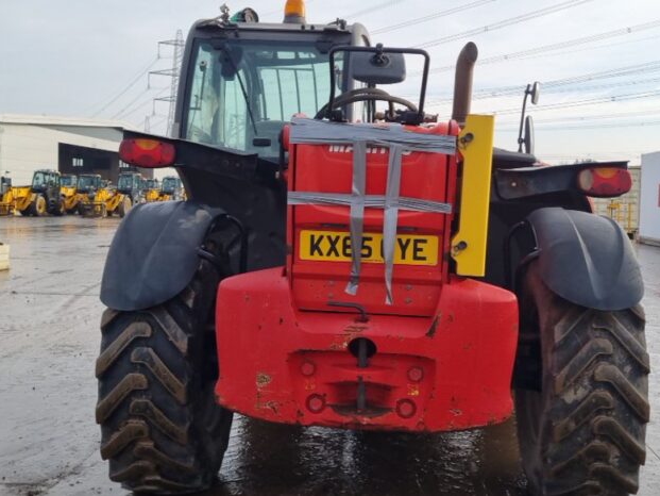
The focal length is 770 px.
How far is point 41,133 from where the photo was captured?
177ft

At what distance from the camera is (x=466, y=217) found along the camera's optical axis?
3.21m

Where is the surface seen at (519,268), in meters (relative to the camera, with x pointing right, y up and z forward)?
(0.94, -0.10, 3.79)

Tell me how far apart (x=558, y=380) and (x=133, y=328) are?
6.10 feet

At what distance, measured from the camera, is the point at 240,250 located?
401 cm

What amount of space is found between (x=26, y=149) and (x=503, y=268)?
52.9 m

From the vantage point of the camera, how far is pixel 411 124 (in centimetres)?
402

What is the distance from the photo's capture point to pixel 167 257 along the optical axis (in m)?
3.44

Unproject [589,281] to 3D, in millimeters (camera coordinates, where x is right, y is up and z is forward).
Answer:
(1100, -142, 3214)

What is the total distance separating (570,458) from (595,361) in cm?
43

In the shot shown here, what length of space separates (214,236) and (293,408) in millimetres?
1088

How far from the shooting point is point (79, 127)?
6121 cm

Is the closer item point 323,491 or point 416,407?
point 416,407

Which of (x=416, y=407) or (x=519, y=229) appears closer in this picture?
(x=416, y=407)

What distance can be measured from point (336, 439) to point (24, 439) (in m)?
1.90

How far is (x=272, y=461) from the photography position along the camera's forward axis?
436 cm

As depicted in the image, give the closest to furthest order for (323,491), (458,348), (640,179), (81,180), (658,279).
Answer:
(458,348)
(323,491)
(658,279)
(640,179)
(81,180)

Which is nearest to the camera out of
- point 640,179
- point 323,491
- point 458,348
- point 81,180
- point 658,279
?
point 458,348

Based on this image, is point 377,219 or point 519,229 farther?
point 519,229

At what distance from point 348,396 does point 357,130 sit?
112 centimetres

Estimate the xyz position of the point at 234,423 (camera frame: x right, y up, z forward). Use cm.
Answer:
(-63, -116, 511)

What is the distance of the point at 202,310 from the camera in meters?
3.57

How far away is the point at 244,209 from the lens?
434cm
